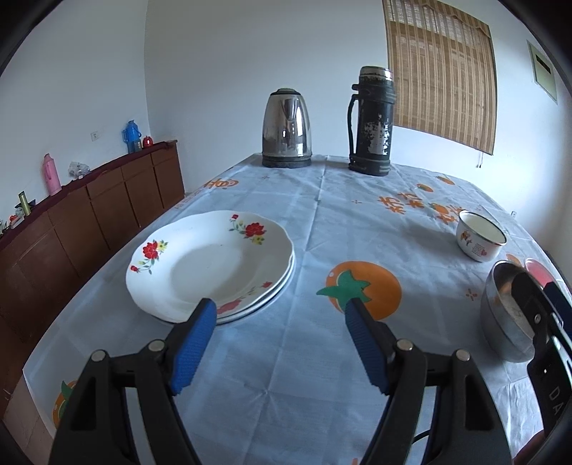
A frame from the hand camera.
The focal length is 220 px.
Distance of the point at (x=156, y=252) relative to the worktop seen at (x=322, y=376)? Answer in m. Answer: 0.218 metres
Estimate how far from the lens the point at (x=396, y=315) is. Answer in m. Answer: 0.191 metres
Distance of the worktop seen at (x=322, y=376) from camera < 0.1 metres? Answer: Nope
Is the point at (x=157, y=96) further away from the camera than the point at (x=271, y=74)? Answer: Yep
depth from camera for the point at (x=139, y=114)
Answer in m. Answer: 1.842 metres
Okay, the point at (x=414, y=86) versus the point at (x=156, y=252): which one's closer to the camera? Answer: The point at (x=156, y=252)
